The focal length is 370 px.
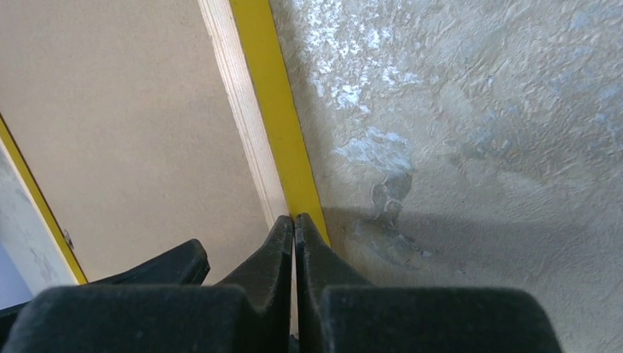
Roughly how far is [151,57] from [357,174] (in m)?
0.113

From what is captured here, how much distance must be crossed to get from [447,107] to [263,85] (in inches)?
2.53

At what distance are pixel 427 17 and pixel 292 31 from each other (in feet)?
0.161

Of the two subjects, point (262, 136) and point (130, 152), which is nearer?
point (262, 136)

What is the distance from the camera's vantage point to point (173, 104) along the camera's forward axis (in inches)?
7.04

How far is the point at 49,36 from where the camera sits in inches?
8.53

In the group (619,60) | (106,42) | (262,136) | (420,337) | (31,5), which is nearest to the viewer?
(420,337)

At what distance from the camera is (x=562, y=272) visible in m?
0.119

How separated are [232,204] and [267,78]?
73 millimetres

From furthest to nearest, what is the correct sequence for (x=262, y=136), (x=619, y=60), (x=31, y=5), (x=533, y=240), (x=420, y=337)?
(x=31, y=5) → (x=262, y=136) → (x=533, y=240) → (x=619, y=60) → (x=420, y=337)

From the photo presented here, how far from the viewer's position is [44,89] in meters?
0.248

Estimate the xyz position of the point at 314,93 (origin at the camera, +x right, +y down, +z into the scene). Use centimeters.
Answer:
(0.1, -3.2, 14.2)

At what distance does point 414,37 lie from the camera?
11.4cm

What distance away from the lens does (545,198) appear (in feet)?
0.368

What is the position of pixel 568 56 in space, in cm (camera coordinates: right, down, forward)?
(6.5, -3.0, 9.6)

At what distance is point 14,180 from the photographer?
0.415m

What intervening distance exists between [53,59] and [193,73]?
12.9 centimetres

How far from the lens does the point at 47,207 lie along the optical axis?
341 millimetres

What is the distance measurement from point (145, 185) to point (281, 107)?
12.5 centimetres

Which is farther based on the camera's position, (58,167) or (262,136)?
(58,167)

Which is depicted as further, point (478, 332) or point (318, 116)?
point (318, 116)

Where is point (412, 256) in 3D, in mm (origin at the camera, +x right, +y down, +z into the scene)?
(40, 32, 148)

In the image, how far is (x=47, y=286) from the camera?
1.835ft
